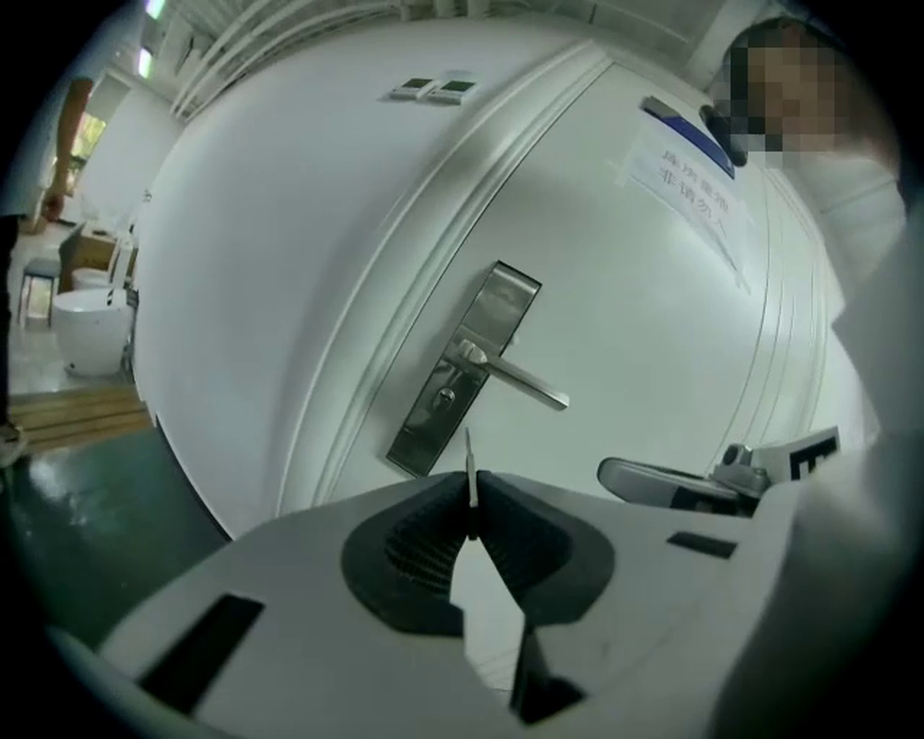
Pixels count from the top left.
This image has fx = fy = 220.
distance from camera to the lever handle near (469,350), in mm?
About 233 mm.

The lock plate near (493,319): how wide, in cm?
I'd say 6.6 cm.

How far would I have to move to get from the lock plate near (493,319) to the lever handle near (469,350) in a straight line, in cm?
I'd say 6.8 cm.

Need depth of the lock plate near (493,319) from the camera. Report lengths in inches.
Maybe 10.9 in.

